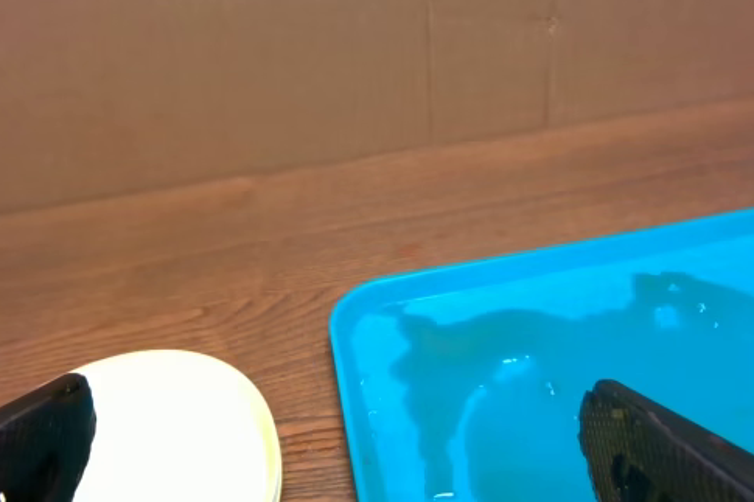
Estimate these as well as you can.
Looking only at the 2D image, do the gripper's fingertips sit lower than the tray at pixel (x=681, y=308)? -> yes
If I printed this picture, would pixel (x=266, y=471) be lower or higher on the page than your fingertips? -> lower
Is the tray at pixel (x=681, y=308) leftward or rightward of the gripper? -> right
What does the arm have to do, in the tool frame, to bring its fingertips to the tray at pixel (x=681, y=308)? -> 8.8 inches right; 4.8 inches down; 7.9 inches forward
